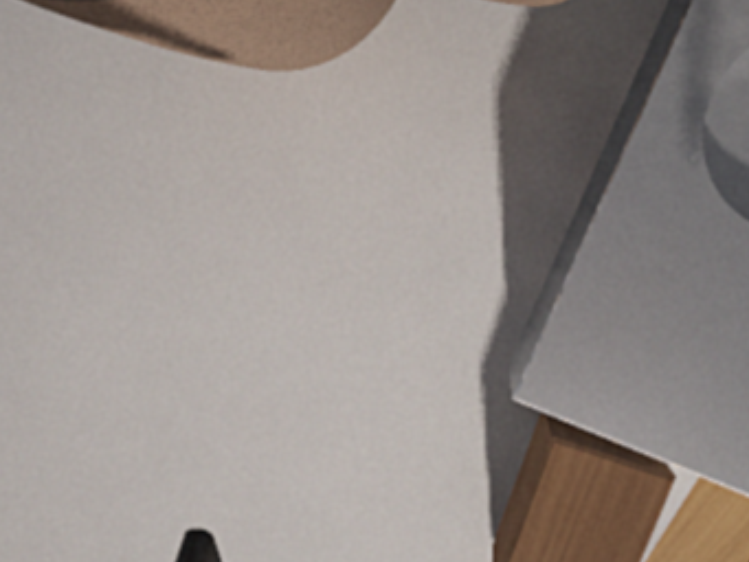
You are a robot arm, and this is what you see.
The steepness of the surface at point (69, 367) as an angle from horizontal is 0°.
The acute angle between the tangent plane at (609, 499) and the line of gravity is 90°.
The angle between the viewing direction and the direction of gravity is 11°.
